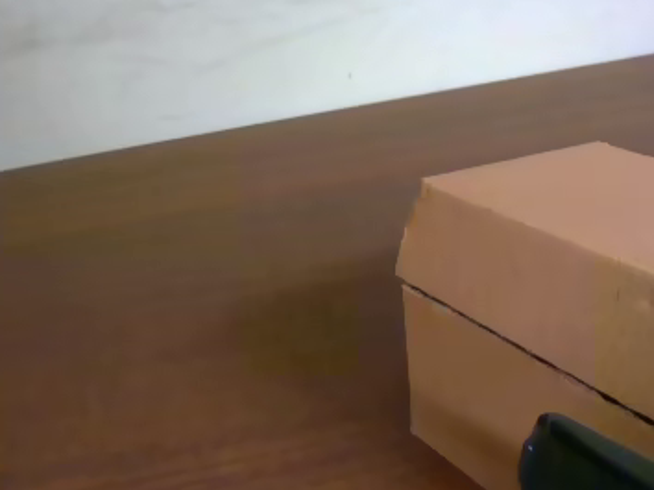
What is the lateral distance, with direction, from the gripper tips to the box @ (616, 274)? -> Close to 10.4 cm right.
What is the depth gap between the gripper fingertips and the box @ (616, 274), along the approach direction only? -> Around 7.3 cm forward.
